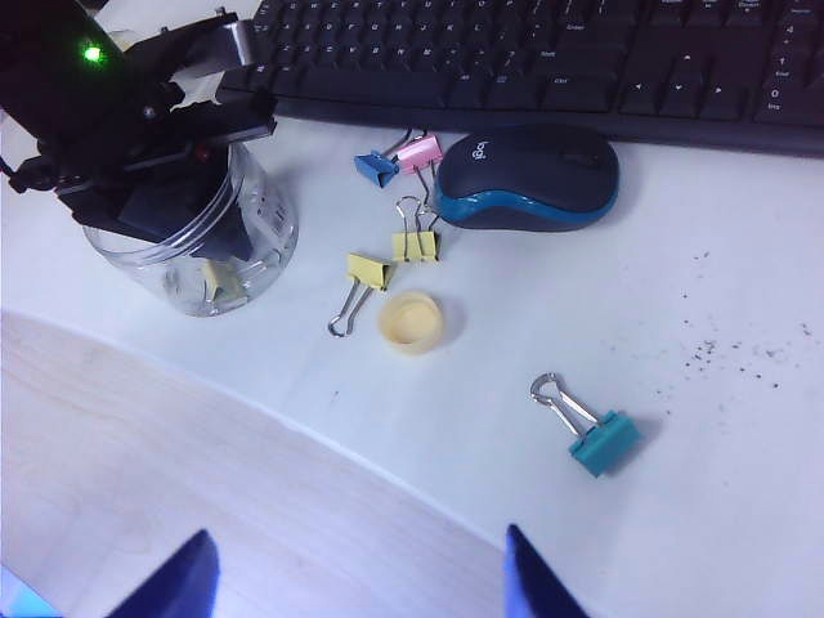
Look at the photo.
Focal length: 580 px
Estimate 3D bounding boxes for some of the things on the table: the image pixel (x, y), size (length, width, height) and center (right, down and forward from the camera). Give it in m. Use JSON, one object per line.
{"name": "black computer mouse", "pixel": [536, 178], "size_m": [0.089, 0.051, 0.038], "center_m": [0.060, -0.067, 0.306]}

